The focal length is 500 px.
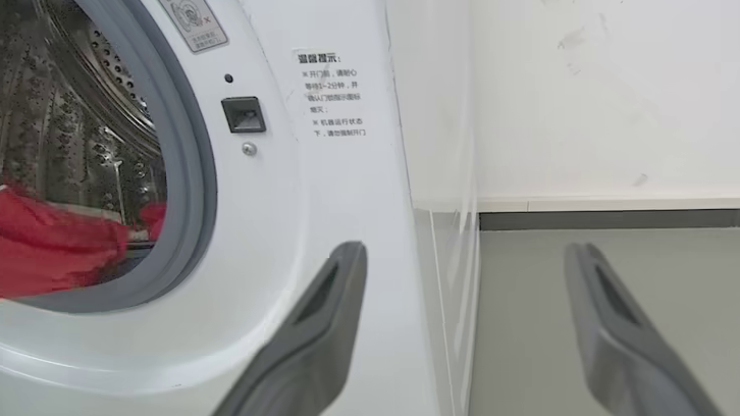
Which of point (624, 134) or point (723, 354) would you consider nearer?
point (723, 354)

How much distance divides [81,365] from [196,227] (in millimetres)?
239

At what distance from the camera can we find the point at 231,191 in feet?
1.20

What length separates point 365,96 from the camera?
0.28m

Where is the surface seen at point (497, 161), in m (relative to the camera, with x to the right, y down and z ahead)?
(0.242, -0.091, 0.942)

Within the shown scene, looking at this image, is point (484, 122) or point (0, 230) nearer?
point (0, 230)

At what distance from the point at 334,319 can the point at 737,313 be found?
0.85 m

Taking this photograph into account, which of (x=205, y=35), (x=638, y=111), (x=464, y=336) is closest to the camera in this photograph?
(x=205, y=35)

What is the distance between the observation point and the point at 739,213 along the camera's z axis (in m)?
0.85

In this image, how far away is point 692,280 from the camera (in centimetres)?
78.0

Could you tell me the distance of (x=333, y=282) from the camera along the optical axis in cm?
9.9

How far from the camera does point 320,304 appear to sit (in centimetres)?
9.6

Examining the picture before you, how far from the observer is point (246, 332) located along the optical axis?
437mm

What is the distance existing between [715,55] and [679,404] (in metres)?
0.89

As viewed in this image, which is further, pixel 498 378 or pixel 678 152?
pixel 678 152

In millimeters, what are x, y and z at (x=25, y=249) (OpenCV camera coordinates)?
(-243, 30, 397)

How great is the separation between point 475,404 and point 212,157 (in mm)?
509

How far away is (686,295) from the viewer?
29.73 inches

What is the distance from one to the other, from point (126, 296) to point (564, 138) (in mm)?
728

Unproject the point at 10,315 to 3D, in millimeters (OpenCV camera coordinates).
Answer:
(-324, 99, 504)

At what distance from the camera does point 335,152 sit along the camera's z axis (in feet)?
1.00

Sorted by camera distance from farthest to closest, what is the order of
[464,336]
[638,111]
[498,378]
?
1. [638,111]
2. [498,378]
3. [464,336]

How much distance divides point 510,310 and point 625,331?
78.1 cm
